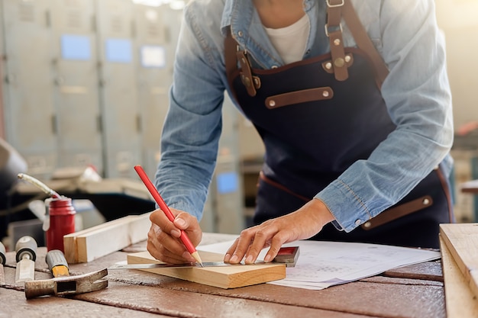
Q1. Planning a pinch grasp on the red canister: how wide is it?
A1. About 6 centimetres

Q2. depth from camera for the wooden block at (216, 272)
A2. About 140 centimetres

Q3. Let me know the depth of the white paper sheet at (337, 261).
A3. About 153 centimetres

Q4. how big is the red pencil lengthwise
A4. About 20 centimetres

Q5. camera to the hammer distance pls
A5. About 140 centimetres

